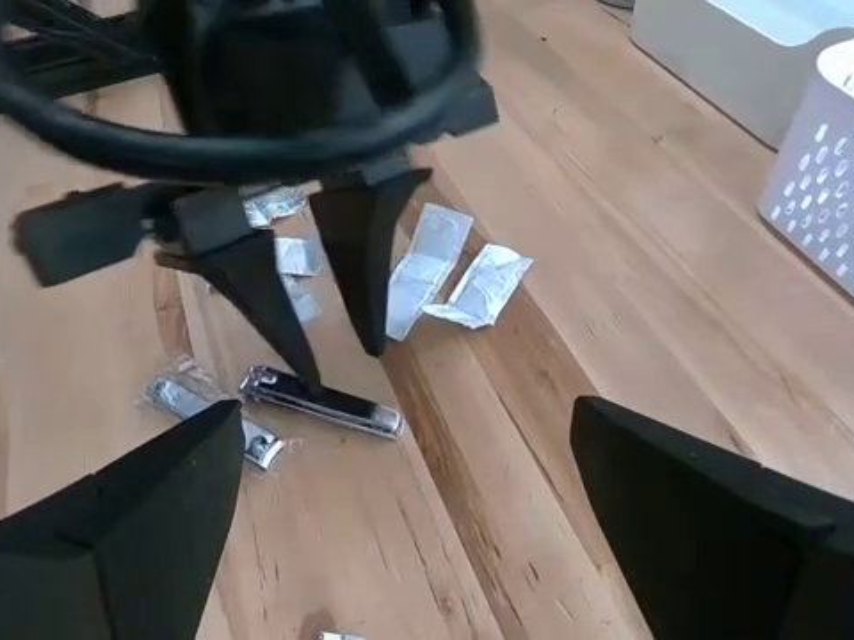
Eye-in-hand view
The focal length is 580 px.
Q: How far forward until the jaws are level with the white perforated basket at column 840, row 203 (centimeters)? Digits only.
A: 18
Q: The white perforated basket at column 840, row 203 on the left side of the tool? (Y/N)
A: N
